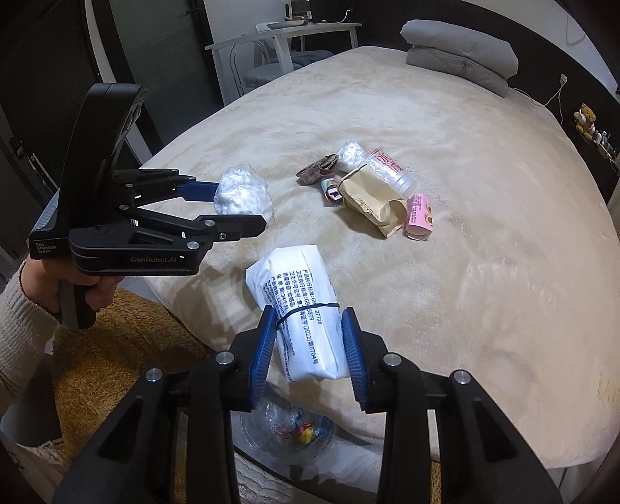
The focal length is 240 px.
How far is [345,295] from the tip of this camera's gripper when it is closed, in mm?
148

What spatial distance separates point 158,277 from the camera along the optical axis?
0.34 metres

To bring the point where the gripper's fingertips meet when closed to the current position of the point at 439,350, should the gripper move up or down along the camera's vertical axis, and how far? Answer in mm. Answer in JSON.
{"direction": "down", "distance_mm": 66}

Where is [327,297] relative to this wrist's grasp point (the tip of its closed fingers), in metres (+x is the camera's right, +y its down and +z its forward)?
(0.009, -0.017, -0.011)

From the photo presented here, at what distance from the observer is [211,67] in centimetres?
109.8

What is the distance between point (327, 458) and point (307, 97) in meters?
1.07

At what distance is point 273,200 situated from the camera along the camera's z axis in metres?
0.36

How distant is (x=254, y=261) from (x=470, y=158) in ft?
1.52

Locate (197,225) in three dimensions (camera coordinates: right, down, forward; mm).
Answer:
(-69, -20, 137)

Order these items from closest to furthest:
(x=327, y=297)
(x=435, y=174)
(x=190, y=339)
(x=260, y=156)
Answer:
(x=327, y=297)
(x=435, y=174)
(x=260, y=156)
(x=190, y=339)

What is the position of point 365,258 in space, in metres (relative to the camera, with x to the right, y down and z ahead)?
(0.072, 0.001, 0.289)

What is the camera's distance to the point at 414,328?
238mm

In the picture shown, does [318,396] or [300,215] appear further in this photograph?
[300,215]

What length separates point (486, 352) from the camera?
203 millimetres

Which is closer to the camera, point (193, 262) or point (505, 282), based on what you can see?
point (193, 262)

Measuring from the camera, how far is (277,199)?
359mm

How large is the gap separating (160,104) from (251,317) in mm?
1480

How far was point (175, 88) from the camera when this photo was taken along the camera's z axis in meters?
1.03

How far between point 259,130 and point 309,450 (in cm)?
79.6

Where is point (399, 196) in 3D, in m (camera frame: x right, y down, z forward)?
(0.120, -0.079, 0.287)

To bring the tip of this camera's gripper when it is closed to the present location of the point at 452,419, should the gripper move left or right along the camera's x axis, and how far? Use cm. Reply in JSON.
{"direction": "right", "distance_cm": 4.4}

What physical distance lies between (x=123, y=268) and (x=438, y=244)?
332mm

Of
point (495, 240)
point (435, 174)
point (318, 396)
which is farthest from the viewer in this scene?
point (435, 174)

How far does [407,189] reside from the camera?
0.29m

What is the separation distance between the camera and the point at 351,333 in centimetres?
9.4

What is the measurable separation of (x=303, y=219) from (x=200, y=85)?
1541 mm

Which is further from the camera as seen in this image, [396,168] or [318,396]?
[396,168]
